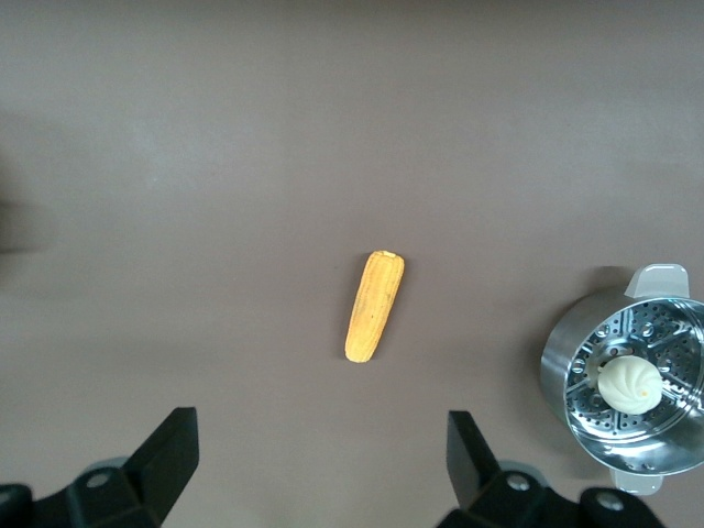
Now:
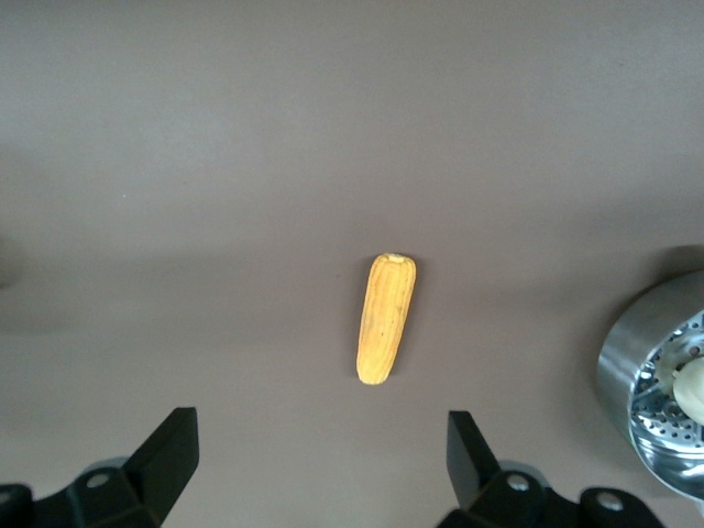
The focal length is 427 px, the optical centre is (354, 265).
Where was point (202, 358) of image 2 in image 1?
[204, 332]
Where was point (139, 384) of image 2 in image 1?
[137, 354]
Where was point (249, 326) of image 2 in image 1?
[251, 305]
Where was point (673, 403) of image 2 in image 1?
[597, 395]
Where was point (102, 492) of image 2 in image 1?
on the gripper
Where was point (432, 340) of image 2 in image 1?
[410, 329]
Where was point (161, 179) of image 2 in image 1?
[192, 169]
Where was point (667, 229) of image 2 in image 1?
[597, 252]
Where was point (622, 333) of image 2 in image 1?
[559, 335]
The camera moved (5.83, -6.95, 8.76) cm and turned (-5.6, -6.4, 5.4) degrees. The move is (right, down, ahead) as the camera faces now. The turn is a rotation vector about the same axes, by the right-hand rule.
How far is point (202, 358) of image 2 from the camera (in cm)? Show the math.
In image 1: (204, 332)
Lens distortion: small
With the camera's turn undone = (204, 332) rotated by (5.6, 6.4, -5.4) degrees = (262, 299)
Parallax in x = 262 − 202 = 60 px
Pixels from centre = 262 − 354 = -92 px
Depth = (focal length × move right − pixels from centre × move ahead) ÷ parallax = (427 × 5.83 − (-92) × 8.76) ÷ 60 = (2489.41 − (-805.92)) ÷ 60 = 3295.33 ÷ 60 = 54.9 cm
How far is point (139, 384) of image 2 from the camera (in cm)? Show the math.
In image 1: (137, 354)
Lens distortion: small
With the camera's turn undone = (137, 354) rotated by (5.6, 6.4, -5.4) degrees = (204, 325)
Parallax in x = 204 − 139 = 65 px
Pixels from centre = 204 − 354 = -150 px
Depth = (focal length × move right − pixels from centre × move ahead) ÷ parallax = (427 × 5.83 − (-150) × 8.76) ÷ 65 = (2489.41 − (-1314)) ÷ 65 = 3803.41 ÷ 65 = 58.5 cm
